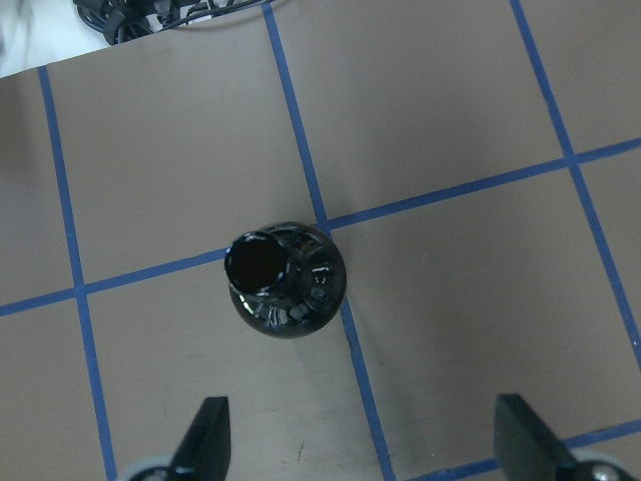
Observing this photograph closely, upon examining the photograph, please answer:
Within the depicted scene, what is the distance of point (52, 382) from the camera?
433mm

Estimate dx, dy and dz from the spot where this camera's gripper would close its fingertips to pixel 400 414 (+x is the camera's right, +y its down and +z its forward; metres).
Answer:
(0.055, 0.097, 0.251)

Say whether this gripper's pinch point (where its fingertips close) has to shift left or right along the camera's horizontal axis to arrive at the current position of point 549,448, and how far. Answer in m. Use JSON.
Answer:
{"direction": "right", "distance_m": 0.044}

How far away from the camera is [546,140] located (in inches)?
17.27

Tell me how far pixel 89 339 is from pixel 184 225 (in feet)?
0.454

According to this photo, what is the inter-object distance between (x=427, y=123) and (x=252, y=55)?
0.615 feet

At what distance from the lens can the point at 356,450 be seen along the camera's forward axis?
40.9 centimetres

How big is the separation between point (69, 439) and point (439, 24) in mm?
530

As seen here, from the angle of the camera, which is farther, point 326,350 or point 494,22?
point 494,22

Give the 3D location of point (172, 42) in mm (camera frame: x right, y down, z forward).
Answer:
(-156, -202, 474)

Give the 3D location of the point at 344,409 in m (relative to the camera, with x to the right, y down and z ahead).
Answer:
(0.017, 0.152, 0.415)

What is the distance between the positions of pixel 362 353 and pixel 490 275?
137mm

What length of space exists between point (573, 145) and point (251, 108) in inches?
12.23

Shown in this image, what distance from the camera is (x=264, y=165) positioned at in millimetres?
451

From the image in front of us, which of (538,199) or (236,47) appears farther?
(236,47)

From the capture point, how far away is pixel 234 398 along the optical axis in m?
0.421

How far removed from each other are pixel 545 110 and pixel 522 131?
0.031 meters

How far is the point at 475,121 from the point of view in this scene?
1.460 ft

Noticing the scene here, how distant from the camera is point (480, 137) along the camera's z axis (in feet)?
1.452

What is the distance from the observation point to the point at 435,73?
1.489ft

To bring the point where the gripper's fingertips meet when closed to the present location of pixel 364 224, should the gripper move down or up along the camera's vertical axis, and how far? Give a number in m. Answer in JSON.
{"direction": "up", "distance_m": 0.072}

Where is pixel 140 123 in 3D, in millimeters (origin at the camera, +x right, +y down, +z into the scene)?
(-185, -116, 464)

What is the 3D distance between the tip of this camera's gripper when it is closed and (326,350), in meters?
0.266

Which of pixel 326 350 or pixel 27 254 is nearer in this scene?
pixel 326 350

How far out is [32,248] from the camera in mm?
452
